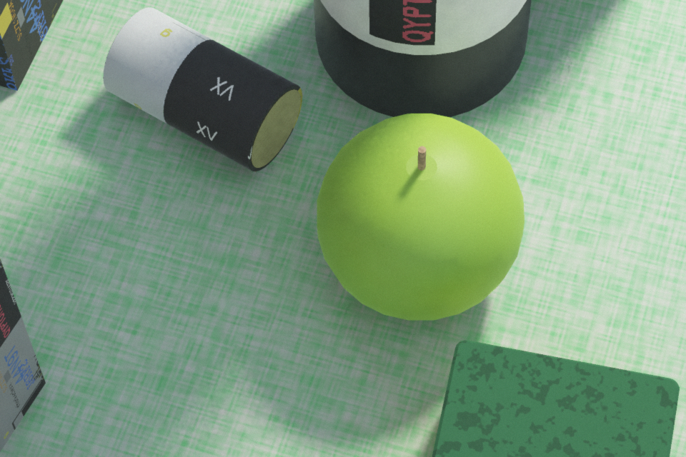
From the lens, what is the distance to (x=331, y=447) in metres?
0.609

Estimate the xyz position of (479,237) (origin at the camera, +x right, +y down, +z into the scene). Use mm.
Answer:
(42, 3, 587)

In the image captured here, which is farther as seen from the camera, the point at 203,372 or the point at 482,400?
the point at 203,372

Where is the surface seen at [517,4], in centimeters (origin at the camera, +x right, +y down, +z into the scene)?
(5.8, -7.4, 63.7)

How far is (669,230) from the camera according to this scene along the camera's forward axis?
64.6 cm

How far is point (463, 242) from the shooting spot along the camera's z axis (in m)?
0.585

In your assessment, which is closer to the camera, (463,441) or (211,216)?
(463,441)

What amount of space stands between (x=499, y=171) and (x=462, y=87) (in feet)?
0.217

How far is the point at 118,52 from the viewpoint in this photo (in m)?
0.650

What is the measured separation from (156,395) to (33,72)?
13.6 cm

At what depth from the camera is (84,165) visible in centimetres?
66.3

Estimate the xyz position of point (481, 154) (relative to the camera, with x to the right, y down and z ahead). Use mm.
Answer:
(43, -23, 596)

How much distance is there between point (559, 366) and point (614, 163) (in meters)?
0.105

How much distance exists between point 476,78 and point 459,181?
0.255ft

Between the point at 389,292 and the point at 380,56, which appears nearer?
the point at 389,292

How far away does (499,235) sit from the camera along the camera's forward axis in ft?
1.943

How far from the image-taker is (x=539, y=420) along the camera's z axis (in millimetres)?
572

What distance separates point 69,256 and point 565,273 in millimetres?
166

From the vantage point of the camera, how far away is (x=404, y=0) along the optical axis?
1.999ft

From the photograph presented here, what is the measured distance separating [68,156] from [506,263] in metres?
0.164

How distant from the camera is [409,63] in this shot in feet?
2.099
